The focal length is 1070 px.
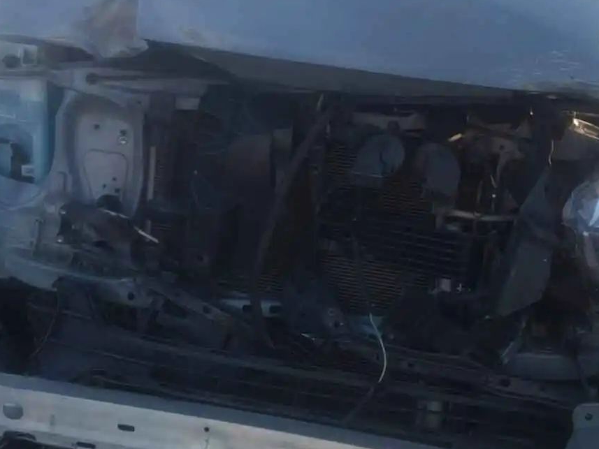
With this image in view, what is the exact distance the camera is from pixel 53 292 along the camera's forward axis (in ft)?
8.50

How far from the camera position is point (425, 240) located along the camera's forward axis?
235 centimetres

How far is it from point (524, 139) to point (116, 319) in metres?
1.05

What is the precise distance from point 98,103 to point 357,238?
68cm

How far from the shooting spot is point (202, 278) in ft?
8.02

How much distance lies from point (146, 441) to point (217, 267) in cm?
42

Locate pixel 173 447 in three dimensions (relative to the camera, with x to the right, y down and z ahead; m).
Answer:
(-0.25, 0.45, 2.23)

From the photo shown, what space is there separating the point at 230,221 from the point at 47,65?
55 cm

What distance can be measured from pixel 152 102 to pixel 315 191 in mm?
447

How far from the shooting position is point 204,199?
7.80 feet

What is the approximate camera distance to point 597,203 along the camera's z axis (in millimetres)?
2099

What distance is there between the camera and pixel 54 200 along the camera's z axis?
2565 millimetres

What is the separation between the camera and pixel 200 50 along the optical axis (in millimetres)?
2179

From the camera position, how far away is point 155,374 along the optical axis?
246cm

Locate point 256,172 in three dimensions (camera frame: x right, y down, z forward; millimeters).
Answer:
(-95, -116, 2358)

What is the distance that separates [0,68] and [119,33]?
392mm

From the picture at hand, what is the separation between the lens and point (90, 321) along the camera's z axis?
8.48 feet

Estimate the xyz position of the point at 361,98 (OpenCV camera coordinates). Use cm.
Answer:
(13, -27, 229)
